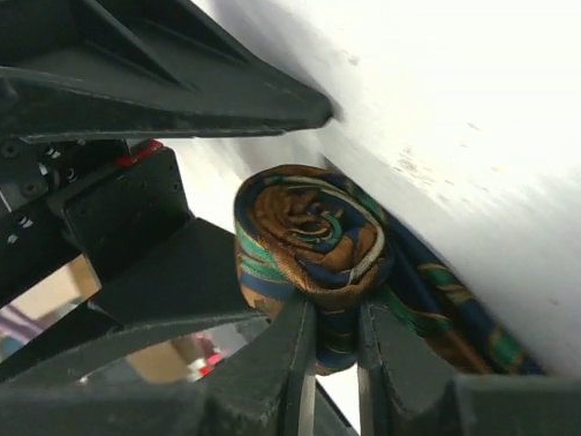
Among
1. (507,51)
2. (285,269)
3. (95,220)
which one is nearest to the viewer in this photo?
(507,51)

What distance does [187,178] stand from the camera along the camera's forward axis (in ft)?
1.319

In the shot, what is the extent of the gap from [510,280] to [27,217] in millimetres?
166

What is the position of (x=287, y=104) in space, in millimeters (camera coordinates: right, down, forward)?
(0, -31, 140)

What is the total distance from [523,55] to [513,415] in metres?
0.067

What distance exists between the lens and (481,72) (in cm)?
8.9

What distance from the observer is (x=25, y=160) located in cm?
16.9

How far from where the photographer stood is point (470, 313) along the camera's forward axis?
12.1cm

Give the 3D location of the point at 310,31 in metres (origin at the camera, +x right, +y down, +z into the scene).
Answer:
(0.006, -0.049, 0.134)

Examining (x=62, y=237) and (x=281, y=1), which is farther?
(x=62, y=237)

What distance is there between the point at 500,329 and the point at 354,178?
0.202 feet

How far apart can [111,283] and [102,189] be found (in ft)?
0.128

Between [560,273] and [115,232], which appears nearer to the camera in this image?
[560,273]

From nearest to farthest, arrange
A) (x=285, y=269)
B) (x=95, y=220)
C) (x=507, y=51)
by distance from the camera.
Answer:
(x=507, y=51)
(x=285, y=269)
(x=95, y=220)

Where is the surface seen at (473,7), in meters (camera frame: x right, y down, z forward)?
(0.031, -0.036, 0.084)

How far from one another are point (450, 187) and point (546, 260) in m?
0.028

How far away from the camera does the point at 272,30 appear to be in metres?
0.154

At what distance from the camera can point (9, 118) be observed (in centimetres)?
13.1

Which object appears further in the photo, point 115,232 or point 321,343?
point 115,232

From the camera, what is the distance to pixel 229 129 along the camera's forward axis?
0.137 metres

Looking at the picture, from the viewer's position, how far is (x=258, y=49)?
0.167 meters

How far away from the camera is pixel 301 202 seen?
0.484 ft

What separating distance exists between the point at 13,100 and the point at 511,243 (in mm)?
122
